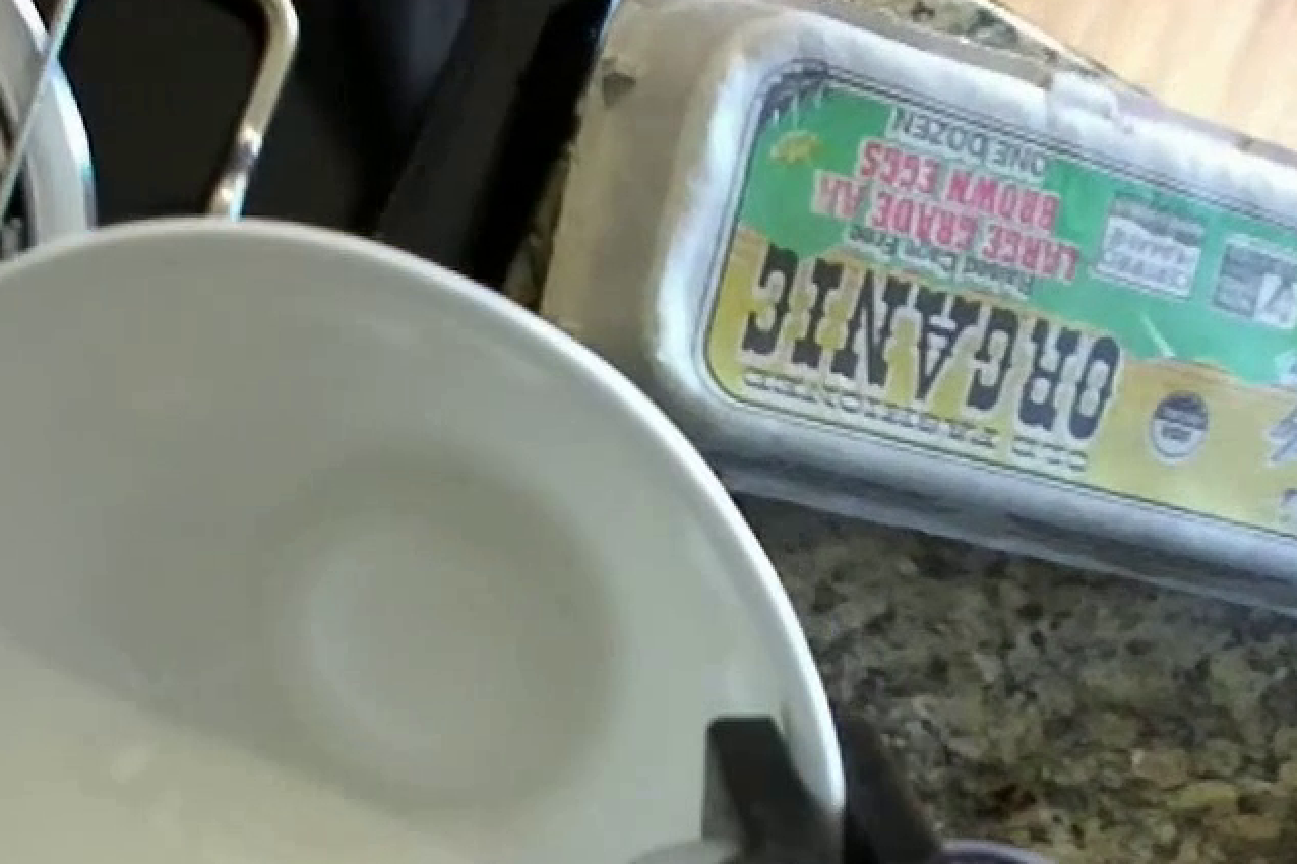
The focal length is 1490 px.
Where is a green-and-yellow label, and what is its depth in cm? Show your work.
Position in the image: (1159, 358)
Edges: (1124, 495), (1215, 202)
Apparent size = √((1215 - 1124)² + (495 - 202)²) = 307 px
True size ≈ 6.7 cm
Distance = focal length × true size / apparent size = 1490 × 6.7 / 307 = 32.5 cm
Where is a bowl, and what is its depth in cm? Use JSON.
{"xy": [161, 673], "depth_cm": 19.9}
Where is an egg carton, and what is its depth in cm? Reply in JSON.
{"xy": [657, 204], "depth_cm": 30.4}
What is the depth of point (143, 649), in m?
0.196
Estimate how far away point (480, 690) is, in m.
0.198
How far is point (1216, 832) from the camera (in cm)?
45.3
